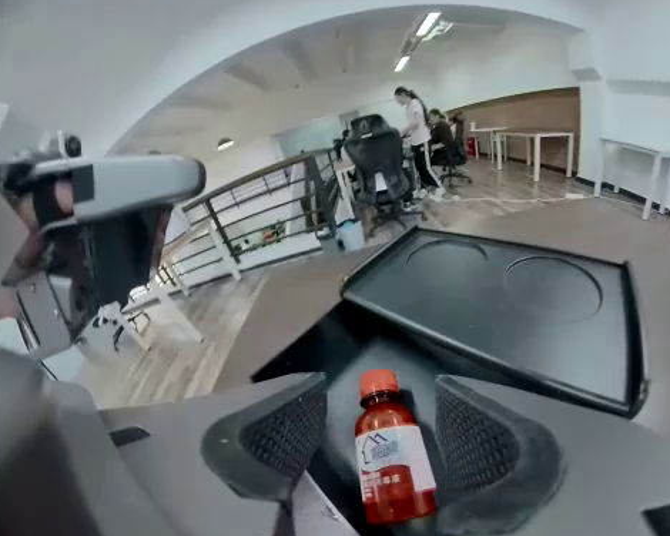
Measured from the camera, point [503, 97] is 2.91 m away.
The 3D distance between point [320, 73] and point [231, 368] comes to 7.27 m.
The distance of point [224, 339] from point [495, 111] is about 6.30 m.
In camera coordinates, point [224, 339] has a depth of 1.82 m.
Going straight from point [274, 198] to point [503, 97] covers 4.92 m.
In this image, the depth of point [228, 331] is roughly 1.90 m.
The camera sees point [274, 198] at a depth of 2.80 m.
